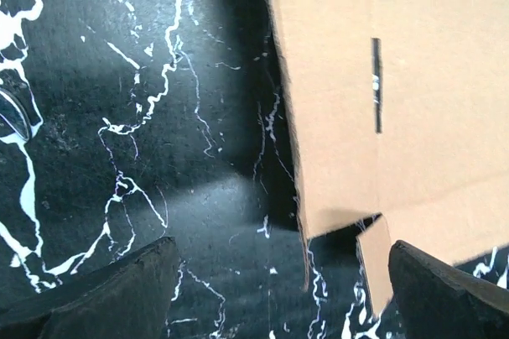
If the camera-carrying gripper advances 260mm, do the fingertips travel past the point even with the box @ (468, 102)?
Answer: yes
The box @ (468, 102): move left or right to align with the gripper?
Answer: left
